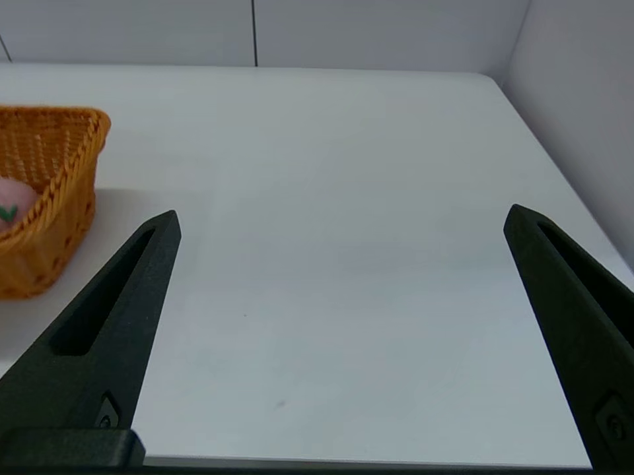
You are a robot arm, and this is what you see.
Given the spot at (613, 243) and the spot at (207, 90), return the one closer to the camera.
the spot at (613, 243)
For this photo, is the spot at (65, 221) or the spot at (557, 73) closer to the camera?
the spot at (65, 221)
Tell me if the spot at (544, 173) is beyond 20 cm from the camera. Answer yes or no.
yes
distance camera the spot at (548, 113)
54.5 cm
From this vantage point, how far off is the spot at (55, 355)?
7.5 cm
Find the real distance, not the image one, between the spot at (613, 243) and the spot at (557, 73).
23.6 cm
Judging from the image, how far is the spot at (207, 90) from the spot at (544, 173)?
44.1 cm
